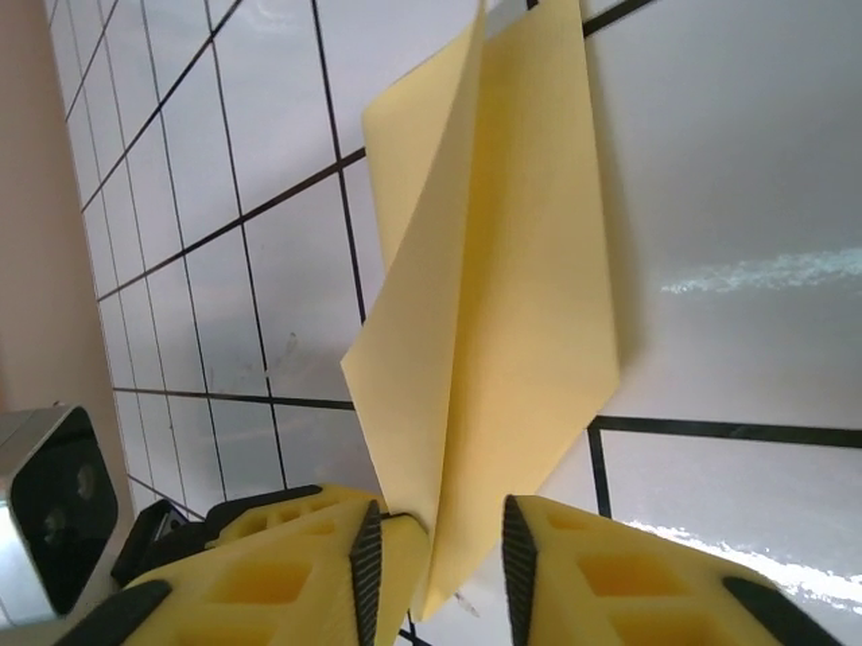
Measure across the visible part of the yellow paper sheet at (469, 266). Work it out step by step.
Real size ≈ 16.0 cm
Opposite edges: (448, 45), (497, 539)
Apparent size = √((497 − 448)² + (539 − 45)²) = 496 px
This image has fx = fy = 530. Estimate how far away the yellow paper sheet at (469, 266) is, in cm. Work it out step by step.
Depth = focal length × real size ÷ apparent size = 530 × 16.0 ÷ 496 = 17.1 cm
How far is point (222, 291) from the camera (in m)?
0.32
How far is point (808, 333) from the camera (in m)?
0.11
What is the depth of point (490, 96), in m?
0.15
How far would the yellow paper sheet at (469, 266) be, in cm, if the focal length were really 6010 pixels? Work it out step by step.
Depth = focal length × real size ÷ apparent size = 6010 × 16.0 ÷ 496 = 193.9 cm
